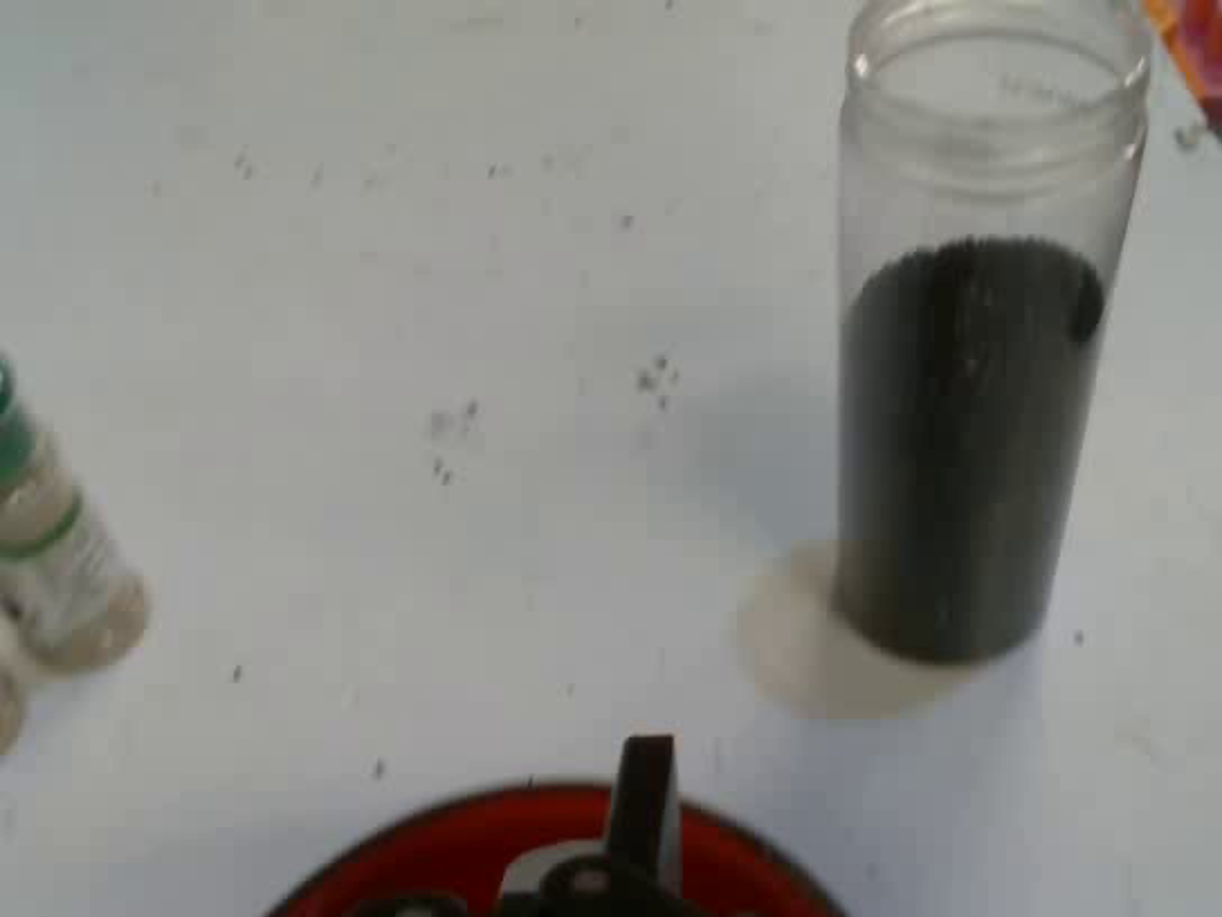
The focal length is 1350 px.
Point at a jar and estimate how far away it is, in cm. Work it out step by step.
Pixel: (985, 448)
Endpoints: (842, 327), (1102, 331)
Span in the image = sqrt((1102 - 842)^2 + (331 - 327)^2) = 260 px
True span ≈ 5.9 cm
Depth = focal length * true span / span in the image = 1350 * 5.9 / 260 = 30.6 cm
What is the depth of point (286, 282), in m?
0.537
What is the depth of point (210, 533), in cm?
45.4
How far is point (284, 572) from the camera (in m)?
0.441
